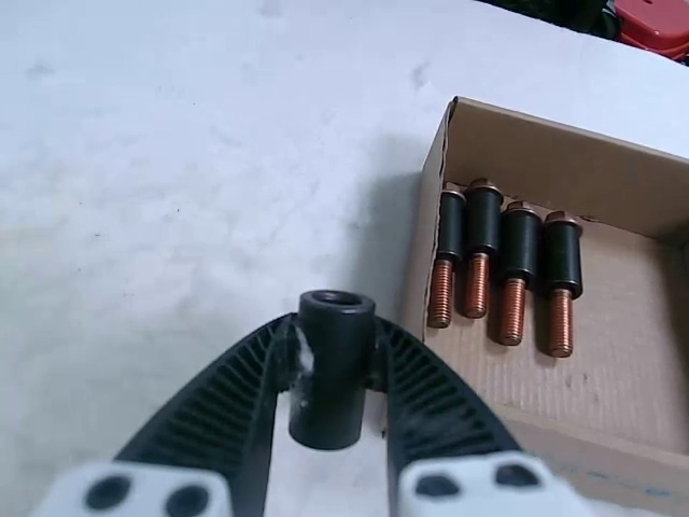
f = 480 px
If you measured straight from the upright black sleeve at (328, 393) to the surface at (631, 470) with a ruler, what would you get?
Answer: Looks like 0.111 meters.
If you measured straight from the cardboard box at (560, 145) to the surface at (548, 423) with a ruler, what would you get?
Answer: Looks like 0.139 meters.
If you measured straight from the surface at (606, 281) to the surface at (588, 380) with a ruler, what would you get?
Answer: Looks like 0.058 meters.
